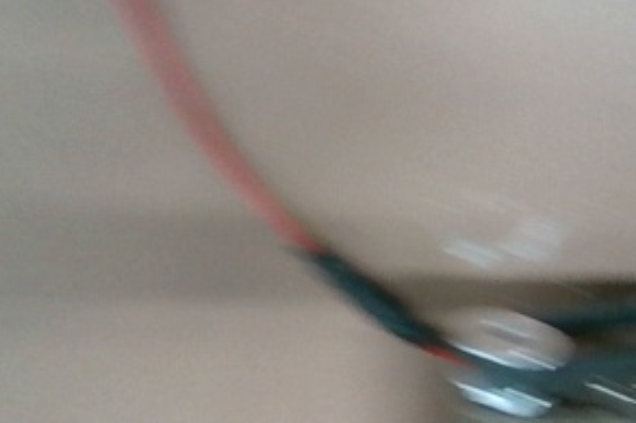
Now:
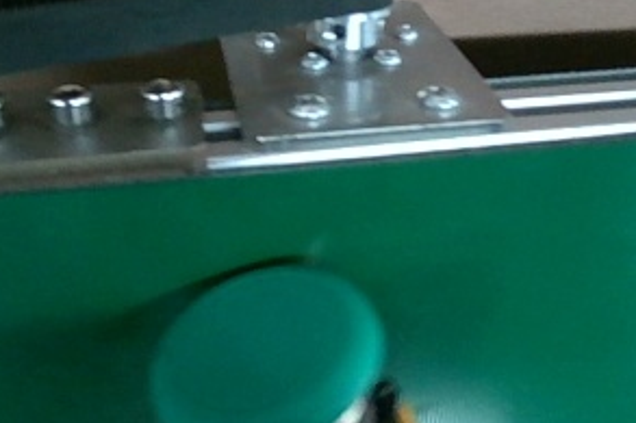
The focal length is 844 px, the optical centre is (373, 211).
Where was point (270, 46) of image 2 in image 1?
out of view
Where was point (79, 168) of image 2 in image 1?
out of view
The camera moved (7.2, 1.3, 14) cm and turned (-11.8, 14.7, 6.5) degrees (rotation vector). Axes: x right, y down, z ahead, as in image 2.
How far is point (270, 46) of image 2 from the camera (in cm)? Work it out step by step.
Same point in image 1: out of view, so can't triangulate
Depth ≈ 17.0 cm
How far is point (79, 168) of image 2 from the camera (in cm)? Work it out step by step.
Same point in image 1: out of view, so can't triangulate
Depth ≈ 13.7 cm
